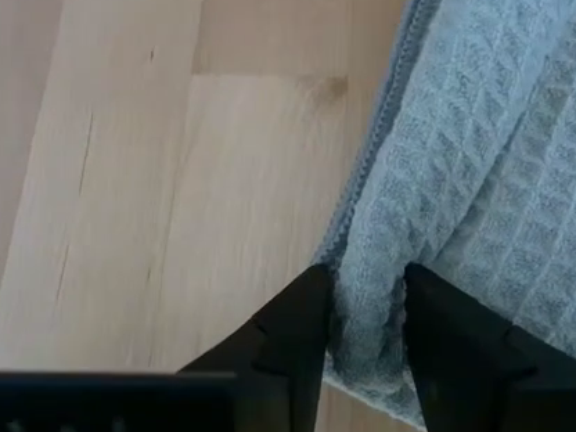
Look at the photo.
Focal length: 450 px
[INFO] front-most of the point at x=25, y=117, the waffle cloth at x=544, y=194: the waffle cloth at x=544, y=194
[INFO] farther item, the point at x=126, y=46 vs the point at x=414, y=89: the point at x=126, y=46
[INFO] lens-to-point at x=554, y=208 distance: 10 centimeters
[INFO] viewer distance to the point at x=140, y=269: 12 centimeters
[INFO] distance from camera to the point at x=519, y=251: 10 centimeters
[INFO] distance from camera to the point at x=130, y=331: 11 centimeters
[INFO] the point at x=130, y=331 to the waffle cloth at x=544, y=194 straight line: 10 centimeters
